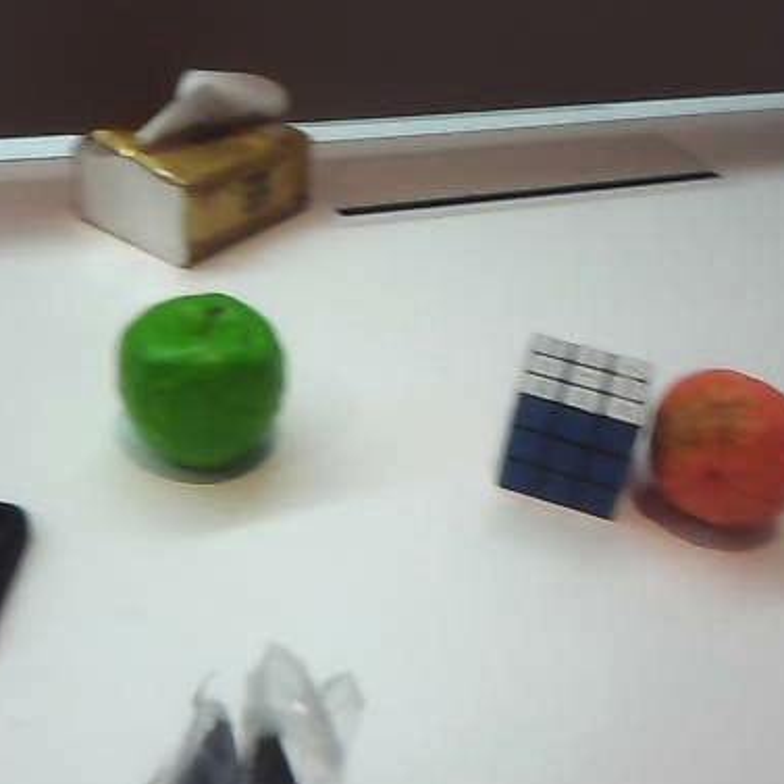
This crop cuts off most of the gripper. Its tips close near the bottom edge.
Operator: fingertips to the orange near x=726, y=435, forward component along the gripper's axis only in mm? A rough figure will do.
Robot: 290 millimeters.
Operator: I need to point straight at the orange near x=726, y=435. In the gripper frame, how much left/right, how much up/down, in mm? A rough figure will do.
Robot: Right by 180 millimeters, down by 142 millimeters.
